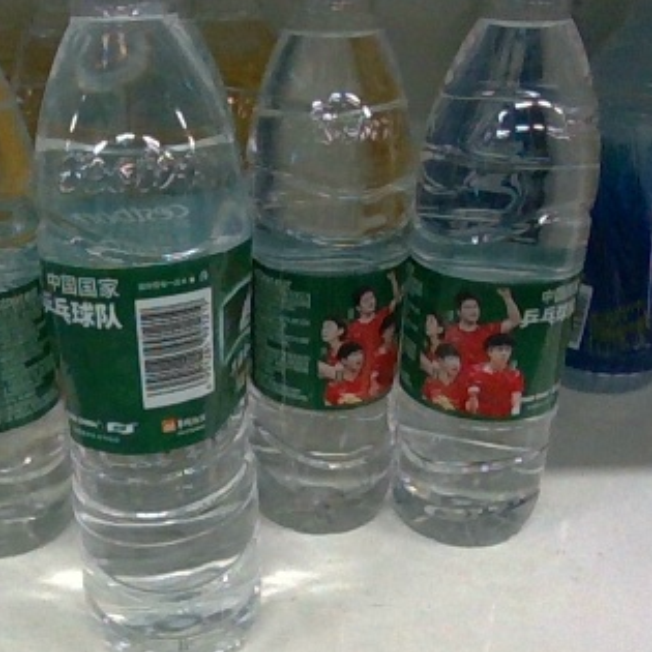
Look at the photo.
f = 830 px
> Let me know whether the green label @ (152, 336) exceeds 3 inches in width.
no
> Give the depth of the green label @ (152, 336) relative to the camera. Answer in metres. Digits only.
0.21
